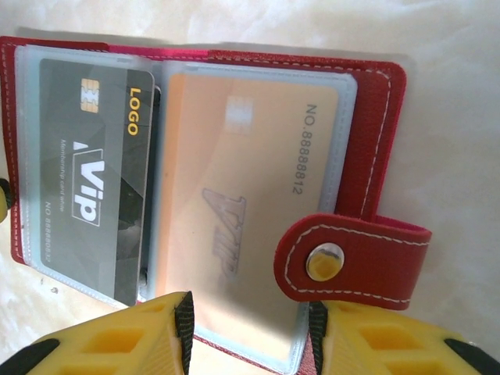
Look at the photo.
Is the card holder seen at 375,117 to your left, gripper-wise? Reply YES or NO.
NO

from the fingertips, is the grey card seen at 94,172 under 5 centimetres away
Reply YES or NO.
NO

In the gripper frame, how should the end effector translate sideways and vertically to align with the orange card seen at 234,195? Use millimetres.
left: 5 millimetres and up: 30 millimetres

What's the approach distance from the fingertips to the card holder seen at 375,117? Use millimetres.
13 millimetres

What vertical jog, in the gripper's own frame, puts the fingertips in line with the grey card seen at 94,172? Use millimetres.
up: 28 millimetres

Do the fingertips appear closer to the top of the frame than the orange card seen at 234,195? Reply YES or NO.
NO

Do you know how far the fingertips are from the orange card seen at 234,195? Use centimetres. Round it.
3 centimetres

